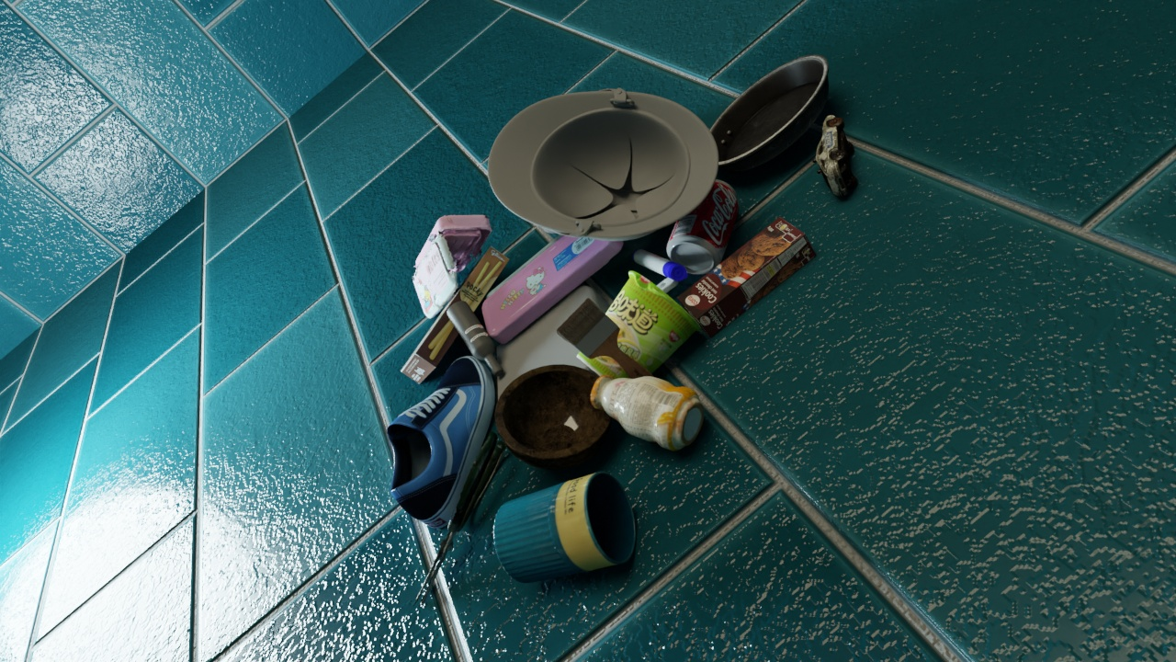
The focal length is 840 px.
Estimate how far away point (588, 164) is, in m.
0.926
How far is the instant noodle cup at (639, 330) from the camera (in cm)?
89.3
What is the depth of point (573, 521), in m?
0.741
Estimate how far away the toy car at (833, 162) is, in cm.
94.0
